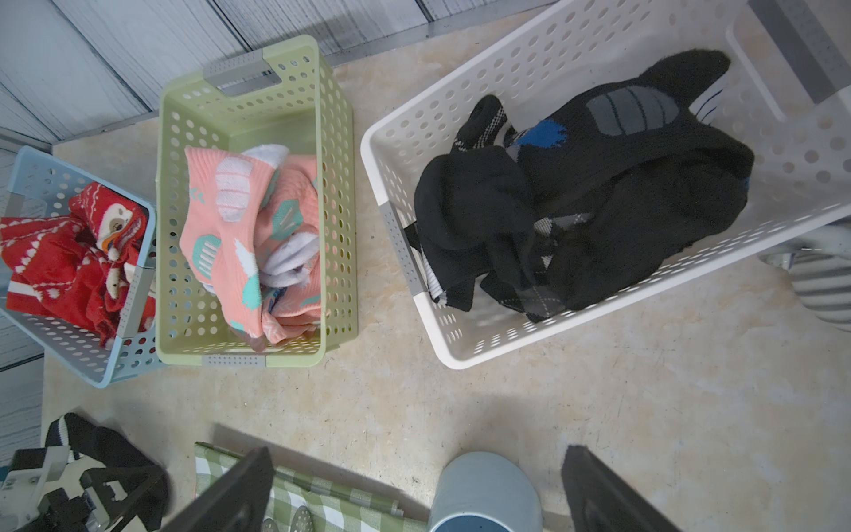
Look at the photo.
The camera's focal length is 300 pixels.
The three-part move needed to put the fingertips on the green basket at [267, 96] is 18.7 cm to the left, 11.5 cm up and 34.9 cm forward.
